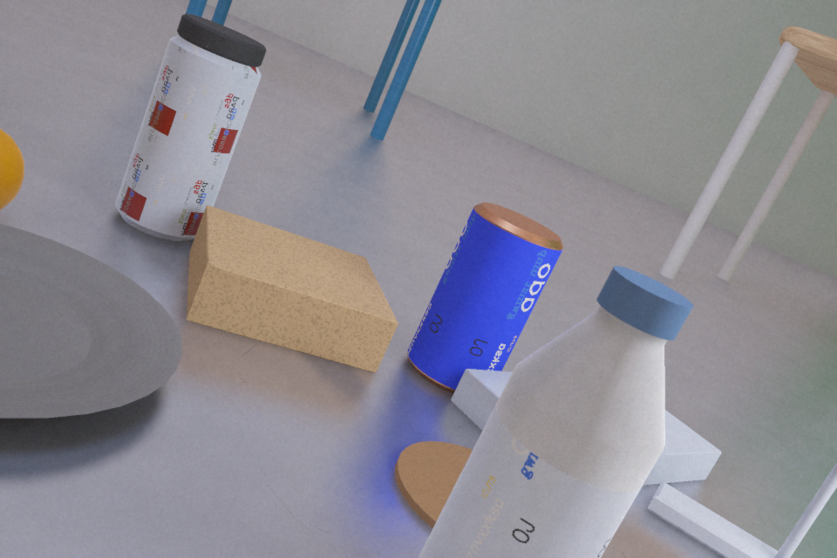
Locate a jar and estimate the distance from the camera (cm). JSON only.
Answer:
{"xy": [189, 128], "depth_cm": 55.9}

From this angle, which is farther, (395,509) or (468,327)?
(468,327)

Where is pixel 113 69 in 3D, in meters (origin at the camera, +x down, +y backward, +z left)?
(-0.280, -1.086, 0.408)

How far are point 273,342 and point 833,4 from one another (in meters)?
3.190

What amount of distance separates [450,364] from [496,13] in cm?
259.5

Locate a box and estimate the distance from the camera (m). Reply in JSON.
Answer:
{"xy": [287, 291], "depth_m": 0.491}

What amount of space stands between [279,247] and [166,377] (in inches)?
7.39

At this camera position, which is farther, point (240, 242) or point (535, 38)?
point (535, 38)

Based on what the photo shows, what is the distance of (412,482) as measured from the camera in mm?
412

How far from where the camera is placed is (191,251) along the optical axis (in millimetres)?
576

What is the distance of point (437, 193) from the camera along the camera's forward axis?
124.3cm

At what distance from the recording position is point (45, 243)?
1.527 feet

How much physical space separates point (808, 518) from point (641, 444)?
0.274 metres

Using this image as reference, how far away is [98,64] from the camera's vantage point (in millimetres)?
1069

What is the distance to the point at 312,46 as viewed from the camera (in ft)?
9.491

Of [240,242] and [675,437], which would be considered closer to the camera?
[240,242]

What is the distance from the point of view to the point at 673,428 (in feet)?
1.949

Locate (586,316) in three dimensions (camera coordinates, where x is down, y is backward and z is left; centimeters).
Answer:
(4.2, -91.7, -19.0)

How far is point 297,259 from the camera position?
0.549 meters
